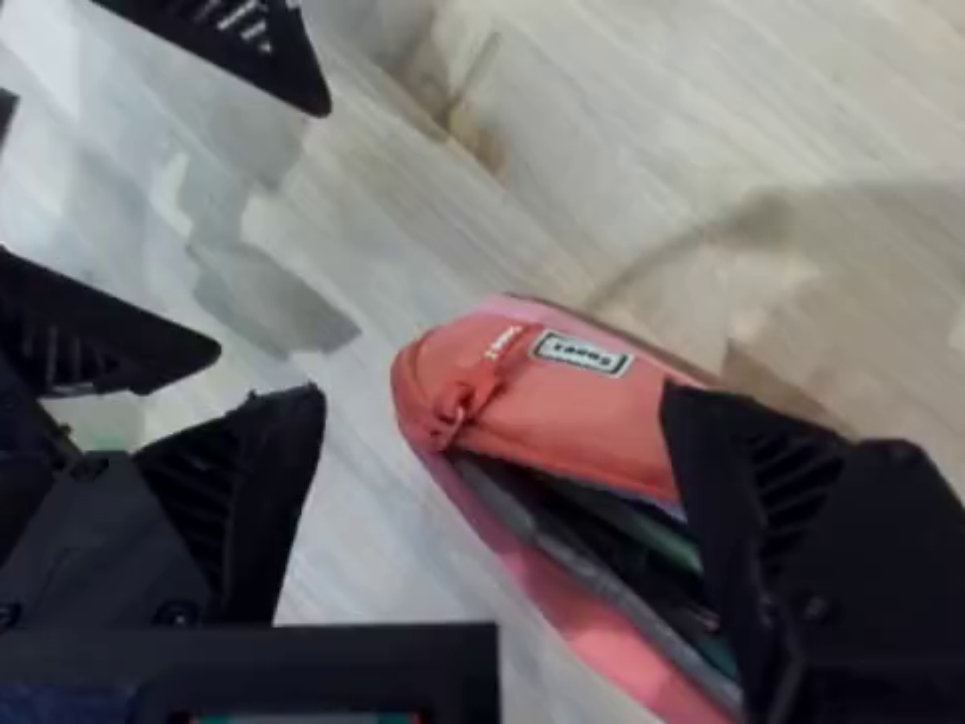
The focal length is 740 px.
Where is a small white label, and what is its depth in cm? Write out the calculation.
Pixel: (555, 348)
Endpoints: (537, 342), (629, 365)
Size in the image = sqrt((629 - 537)^2 + (365 - 342)^2) = 95 px
Physical size ≈ 3.5 cm
Distance from the camera = focal length * physical size / size in the image = 740 * 3.5 / 95 = 27.3 cm
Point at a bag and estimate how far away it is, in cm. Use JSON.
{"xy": [525, 385], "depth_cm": 24.9}
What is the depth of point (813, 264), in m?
0.278
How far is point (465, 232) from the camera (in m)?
0.328
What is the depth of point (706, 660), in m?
0.223
